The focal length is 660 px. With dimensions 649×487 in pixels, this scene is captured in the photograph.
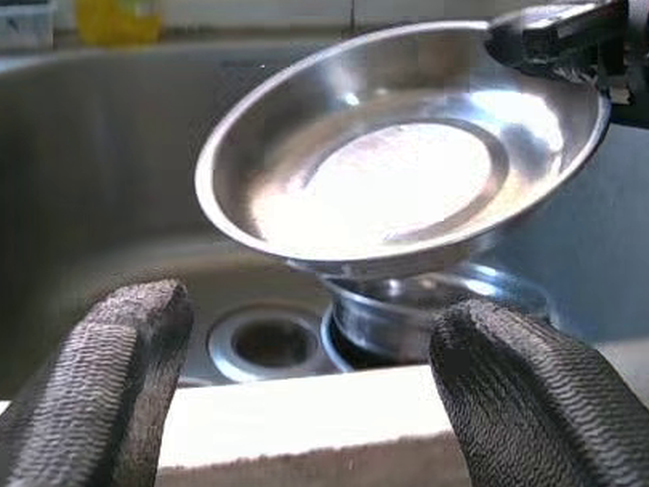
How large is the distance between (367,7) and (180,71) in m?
0.20

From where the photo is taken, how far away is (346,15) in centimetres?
61.7

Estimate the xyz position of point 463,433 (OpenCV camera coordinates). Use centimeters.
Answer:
(2.0, 2.8, 9.6)

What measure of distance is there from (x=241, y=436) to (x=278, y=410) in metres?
0.01

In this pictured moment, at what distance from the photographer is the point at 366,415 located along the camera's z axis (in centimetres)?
15.0

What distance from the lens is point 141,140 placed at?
54.1 centimetres

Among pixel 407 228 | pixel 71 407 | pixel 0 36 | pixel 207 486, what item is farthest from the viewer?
pixel 0 36

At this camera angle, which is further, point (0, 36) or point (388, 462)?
point (0, 36)

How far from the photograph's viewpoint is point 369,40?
1.033ft

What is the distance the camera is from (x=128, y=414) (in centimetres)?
6.5

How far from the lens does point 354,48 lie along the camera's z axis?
1.041ft

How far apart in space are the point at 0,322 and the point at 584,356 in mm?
418

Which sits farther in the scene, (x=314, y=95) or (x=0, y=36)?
(x=0, y=36)

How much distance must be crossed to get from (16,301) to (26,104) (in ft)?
0.47

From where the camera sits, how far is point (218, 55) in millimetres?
544

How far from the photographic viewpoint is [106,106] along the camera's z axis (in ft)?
1.69

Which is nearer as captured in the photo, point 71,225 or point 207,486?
point 207,486

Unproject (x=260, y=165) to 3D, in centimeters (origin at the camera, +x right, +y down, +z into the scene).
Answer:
(-3.1, -3.6, 30.5)

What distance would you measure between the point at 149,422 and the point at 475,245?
0.531ft

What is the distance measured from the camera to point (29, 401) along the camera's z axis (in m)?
0.06

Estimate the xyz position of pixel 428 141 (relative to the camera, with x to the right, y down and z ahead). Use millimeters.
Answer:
(46, -46, 303)

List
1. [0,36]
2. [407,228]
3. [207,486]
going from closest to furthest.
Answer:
[207,486], [407,228], [0,36]

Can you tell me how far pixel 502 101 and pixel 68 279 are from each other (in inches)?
14.52
